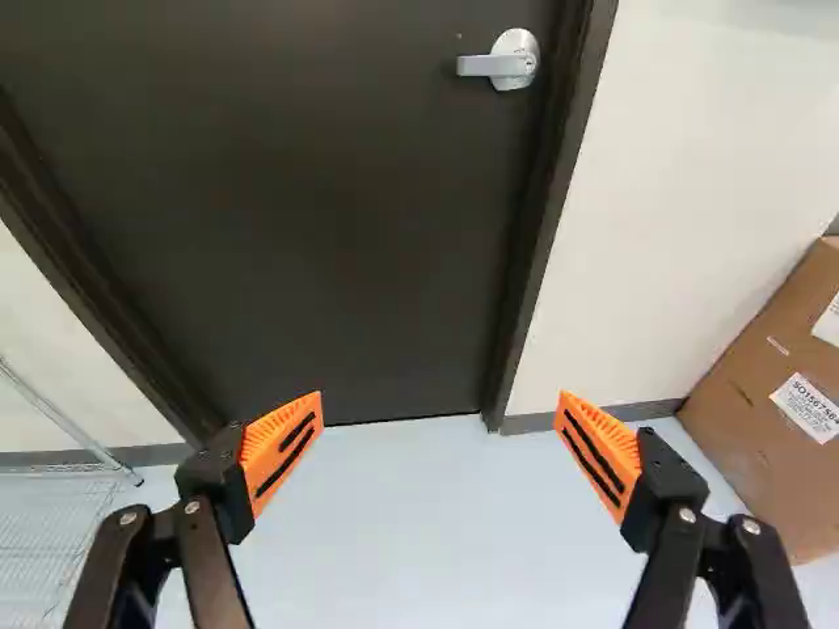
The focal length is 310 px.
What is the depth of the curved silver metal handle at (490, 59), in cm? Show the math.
Actual size ≈ 12.3 cm
Edges: (458, 59), (538, 59)
Apparent size = 538 - 458 = 80 px
Depth = focal length * actual size / apparent size = 310 * 12.3 / 80 = 47.7 cm
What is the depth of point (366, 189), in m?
0.642
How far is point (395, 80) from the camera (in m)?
0.532
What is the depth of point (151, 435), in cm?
93.0
